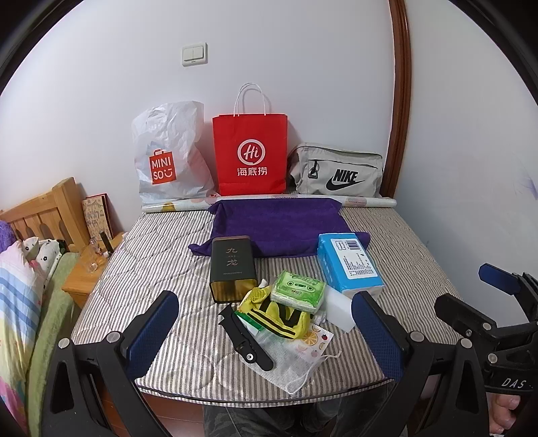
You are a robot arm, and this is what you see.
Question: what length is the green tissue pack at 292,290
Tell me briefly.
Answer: About 7.8 cm, I think.

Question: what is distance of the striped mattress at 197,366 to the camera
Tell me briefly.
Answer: It's 25.7 cm away.

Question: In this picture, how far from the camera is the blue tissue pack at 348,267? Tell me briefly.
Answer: 35.2 cm from the camera.

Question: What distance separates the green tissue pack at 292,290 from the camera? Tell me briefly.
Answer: Maybe 29.8 cm.

